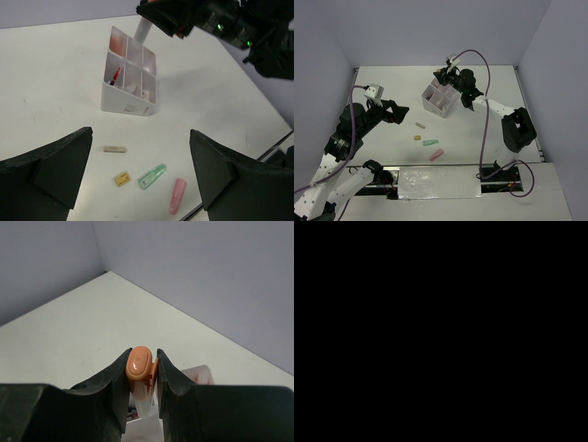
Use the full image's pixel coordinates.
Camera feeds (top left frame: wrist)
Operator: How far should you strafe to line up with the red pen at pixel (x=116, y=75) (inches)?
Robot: Left: 3.0 inches
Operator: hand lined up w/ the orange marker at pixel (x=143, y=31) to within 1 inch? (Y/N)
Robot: N
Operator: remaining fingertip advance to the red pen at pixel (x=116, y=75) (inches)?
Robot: ~11.2 inches
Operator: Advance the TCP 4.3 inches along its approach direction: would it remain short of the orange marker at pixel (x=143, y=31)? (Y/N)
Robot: Y
